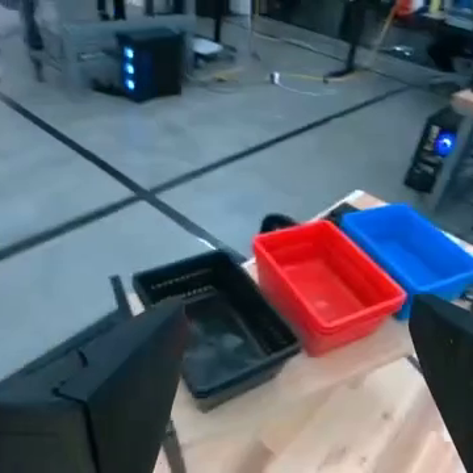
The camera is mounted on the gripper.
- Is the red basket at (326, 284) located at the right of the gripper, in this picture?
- Yes
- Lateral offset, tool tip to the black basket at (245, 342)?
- 26 mm to the left
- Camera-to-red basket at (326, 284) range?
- 544 mm
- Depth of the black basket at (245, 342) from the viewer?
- 448 mm
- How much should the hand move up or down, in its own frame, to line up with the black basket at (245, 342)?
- 198 mm down
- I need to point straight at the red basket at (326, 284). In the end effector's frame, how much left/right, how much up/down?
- 74 mm to the right, 183 mm down
